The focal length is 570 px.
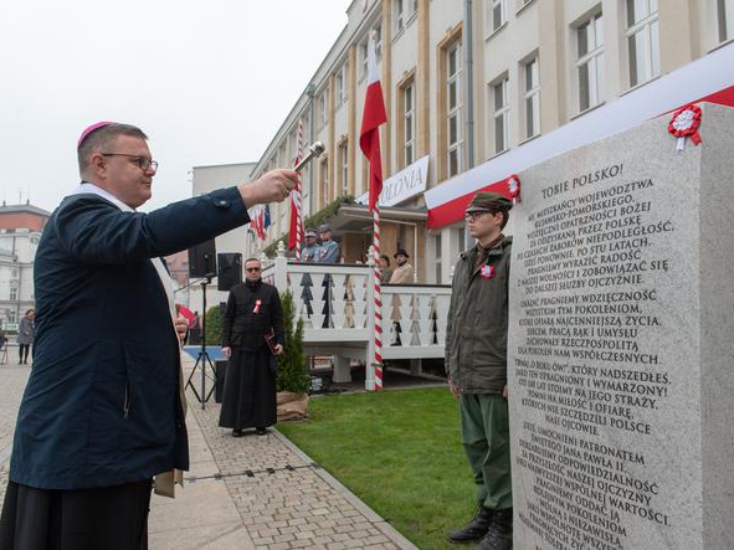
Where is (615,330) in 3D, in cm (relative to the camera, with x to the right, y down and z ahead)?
(95, 21, 218)

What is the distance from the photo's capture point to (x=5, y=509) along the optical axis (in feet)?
6.27

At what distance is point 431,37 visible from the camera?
16.7 m

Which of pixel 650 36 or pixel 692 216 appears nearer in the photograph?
pixel 692 216

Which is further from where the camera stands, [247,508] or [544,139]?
[544,139]

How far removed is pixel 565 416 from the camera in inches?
96.2

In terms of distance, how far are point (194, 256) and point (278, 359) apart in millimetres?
2981

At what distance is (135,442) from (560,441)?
1733 mm

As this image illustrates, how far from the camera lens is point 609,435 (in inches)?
86.4

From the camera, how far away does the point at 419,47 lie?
17.0 metres

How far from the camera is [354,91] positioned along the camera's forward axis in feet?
74.1

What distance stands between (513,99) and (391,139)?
20.7ft

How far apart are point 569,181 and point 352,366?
12.7 metres

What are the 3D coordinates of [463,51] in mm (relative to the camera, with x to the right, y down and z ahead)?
(2467, -5700, 14451)

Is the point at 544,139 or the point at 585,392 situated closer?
the point at 585,392

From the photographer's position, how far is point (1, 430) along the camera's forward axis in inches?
318

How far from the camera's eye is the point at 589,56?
11071 mm

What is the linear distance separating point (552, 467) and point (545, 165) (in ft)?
4.58

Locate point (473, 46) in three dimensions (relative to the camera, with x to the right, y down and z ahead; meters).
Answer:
(2.68, -5.74, 14.25)

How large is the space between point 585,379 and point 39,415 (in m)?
2.02

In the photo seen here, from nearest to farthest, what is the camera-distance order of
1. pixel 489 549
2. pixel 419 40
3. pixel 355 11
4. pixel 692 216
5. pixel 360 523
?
1. pixel 692 216
2. pixel 489 549
3. pixel 360 523
4. pixel 419 40
5. pixel 355 11

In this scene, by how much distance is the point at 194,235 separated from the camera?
1.75 m

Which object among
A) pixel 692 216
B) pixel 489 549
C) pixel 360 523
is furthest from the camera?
pixel 360 523
